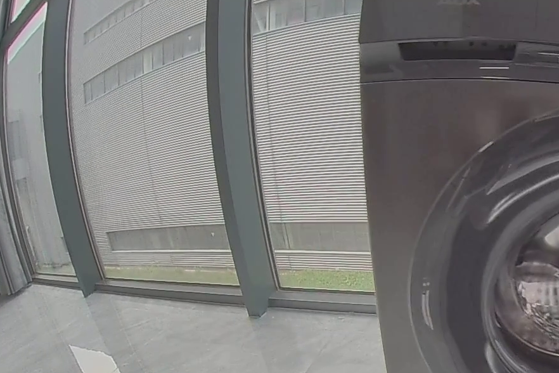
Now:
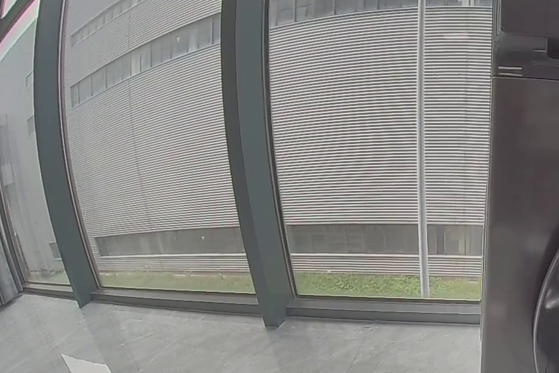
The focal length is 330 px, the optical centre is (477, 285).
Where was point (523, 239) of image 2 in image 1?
[400, 228]
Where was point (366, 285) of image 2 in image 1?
[343, 278]
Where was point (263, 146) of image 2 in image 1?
[246, 146]
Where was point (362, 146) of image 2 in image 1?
[336, 145]
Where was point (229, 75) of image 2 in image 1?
[212, 82]
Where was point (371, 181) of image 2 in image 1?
[344, 179]
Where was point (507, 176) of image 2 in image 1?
[380, 171]
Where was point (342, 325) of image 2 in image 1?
[319, 315]
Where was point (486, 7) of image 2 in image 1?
hidden
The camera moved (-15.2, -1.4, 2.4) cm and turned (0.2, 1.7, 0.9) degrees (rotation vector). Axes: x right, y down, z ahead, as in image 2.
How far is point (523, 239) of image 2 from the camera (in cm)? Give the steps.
In image 1: (400, 228)
Lens distortion: small
With the camera's turn undone = (400, 228) rotated by (-0.2, -1.7, -0.9) degrees = (389, 230)
Parallax in x = 389 − 523 = -134 px
Pixels from centre = 389 − 477 = -88 px
Depth = (focal length × move right − pixels from centre × move ahead) ÷ parallax = (330 × (-15.2) − (-88) × 2.4) ÷ (-134) = (-5016 − (-211.2)) ÷ (-134) = -4804.8 ÷ (-134) = 35.9 cm
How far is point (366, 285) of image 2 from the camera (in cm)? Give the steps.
In image 1: (343, 278)
Lens distortion: too large to triangulate
Depth ≈ 123.9 cm
